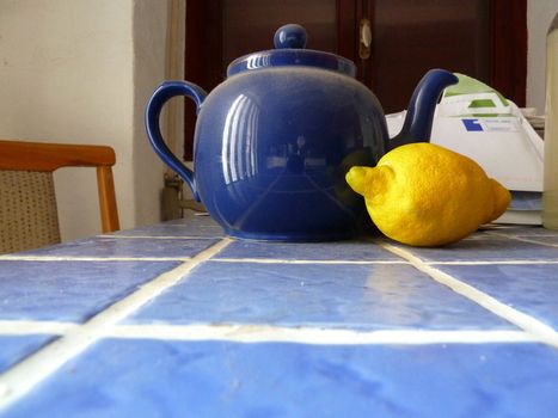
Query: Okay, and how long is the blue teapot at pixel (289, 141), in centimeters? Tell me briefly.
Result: The length of the blue teapot at pixel (289, 141) is about 18.9 centimeters.
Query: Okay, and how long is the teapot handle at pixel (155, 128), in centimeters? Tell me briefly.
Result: The length of the teapot handle at pixel (155, 128) is about 8.9 centimeters.
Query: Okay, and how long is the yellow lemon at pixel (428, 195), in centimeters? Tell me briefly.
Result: The length of the yellow lemon at pixel (428, 195) is about 9.7 centimeters.
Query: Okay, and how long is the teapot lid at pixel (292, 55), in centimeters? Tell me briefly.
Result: The length of the teapot lid at pixel (292, 55) is about 8.1 centimeters.
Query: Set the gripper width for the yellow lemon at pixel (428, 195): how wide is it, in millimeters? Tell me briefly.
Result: The yellow lemon at pixel (428, 195) is approximately 60 millimeters in width.
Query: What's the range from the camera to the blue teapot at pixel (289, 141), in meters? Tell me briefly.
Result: Measured from the camera, the blue teapot at pixel (289, 141) is 0.475 meters away.
